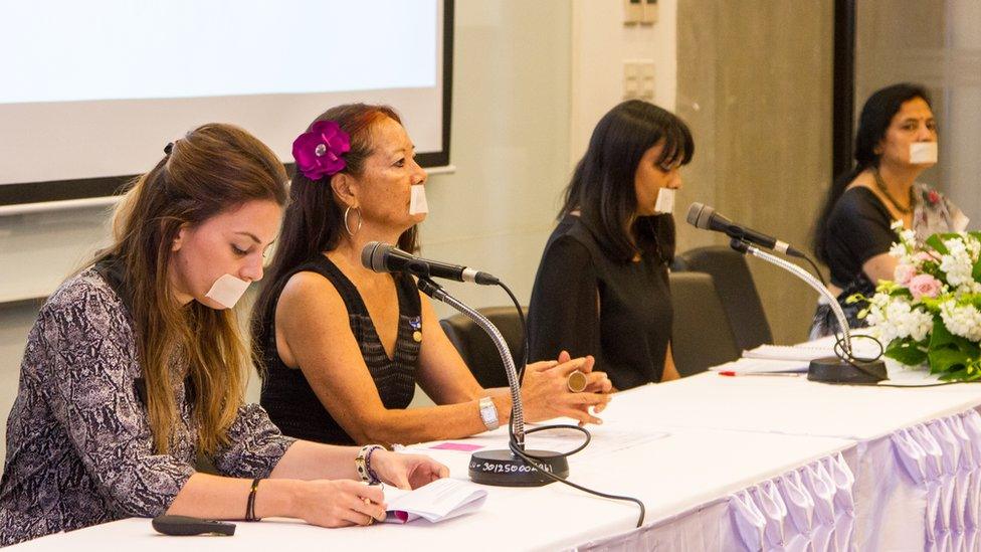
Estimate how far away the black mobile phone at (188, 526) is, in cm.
343.3
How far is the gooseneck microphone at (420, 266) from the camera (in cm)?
361.4
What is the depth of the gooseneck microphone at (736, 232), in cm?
433.0
